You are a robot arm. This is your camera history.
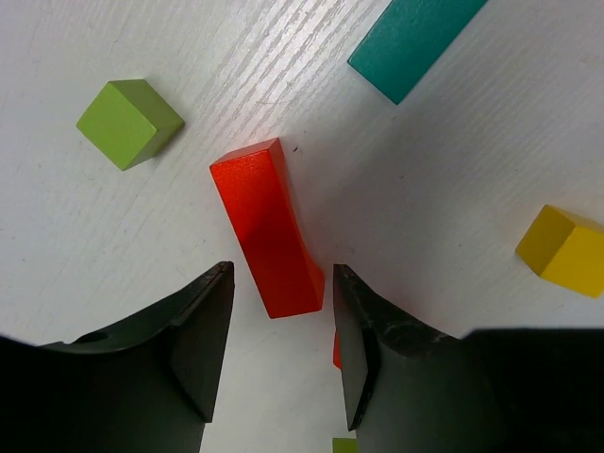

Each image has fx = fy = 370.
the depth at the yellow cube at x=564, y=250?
Roughly 139 mm from the viewpoint.
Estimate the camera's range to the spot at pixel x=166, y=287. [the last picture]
That's 202 mm.
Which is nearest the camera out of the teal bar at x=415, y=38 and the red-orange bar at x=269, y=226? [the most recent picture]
The teal bar is in front.
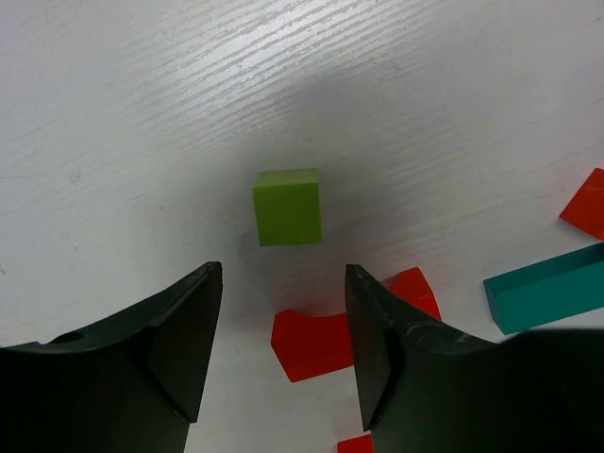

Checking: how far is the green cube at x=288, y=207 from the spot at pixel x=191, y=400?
I'd say 73 mm.
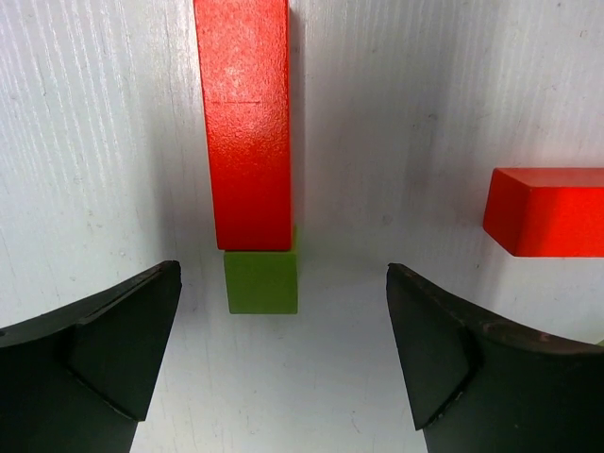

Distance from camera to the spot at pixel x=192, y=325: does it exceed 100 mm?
yep
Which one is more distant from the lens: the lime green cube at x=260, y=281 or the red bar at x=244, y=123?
I'd go with the lime green cube.
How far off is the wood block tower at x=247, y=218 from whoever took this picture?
Depth: 120 mm.
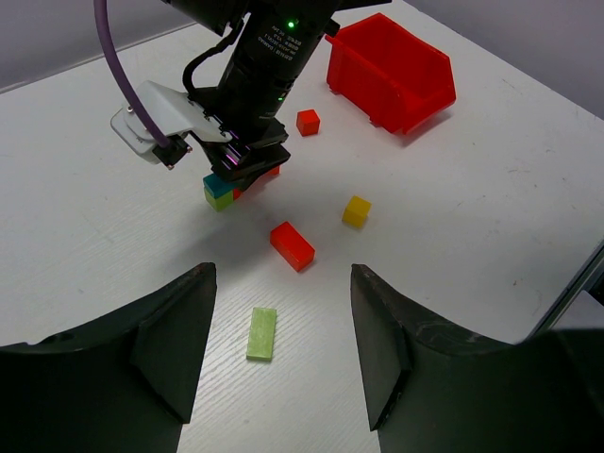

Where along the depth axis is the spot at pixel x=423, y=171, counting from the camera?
515 mm or so.
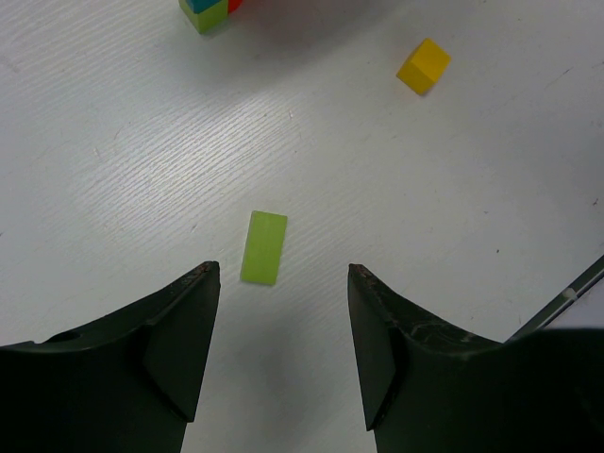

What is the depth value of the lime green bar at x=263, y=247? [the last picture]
262 mm from the camera.
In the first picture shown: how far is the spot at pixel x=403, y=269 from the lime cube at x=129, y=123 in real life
roughly 135 mm
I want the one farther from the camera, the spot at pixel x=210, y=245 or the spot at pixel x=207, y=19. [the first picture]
I think the spot at pixel x=210, y=245.
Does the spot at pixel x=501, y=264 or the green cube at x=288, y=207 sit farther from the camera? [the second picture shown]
Looks like the spot at pixel x=501, y=264.
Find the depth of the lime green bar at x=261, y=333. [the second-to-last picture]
Approximately 368 mm.
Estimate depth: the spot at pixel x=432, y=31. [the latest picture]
About 301 mm.
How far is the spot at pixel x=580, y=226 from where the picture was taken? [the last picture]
I'd say 327 mm.
